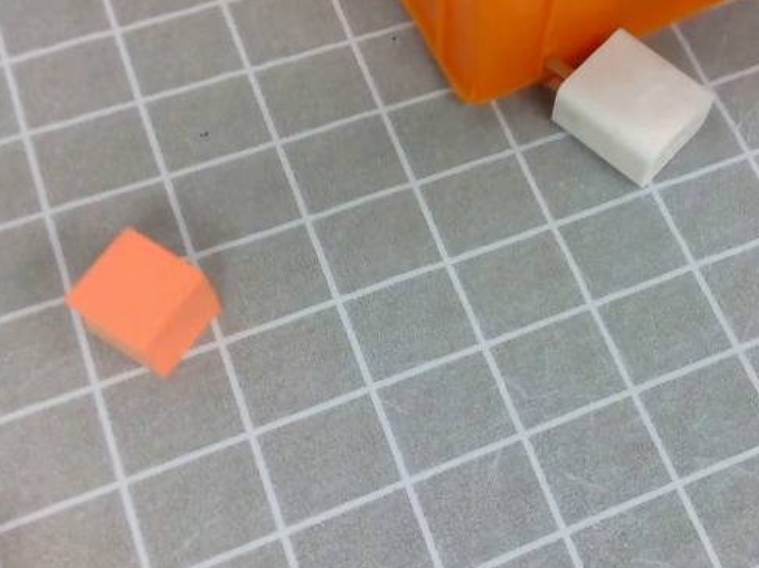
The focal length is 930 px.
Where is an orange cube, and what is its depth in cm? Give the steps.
Location: (146, 301)
Endpoints: (97, 261), (194, 340)
Size in the image = √((194 − 97)² + (340 − 261)²) = 125 px
Actual size ≈ 4.8 cm
Distance from the camera = focal length × actual size ÷ size in the image = 930 × 4.8 ÷ 125 = 35.7 cm
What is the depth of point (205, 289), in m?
0.36
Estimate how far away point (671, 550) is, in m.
0.36
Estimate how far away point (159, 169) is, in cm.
40.9
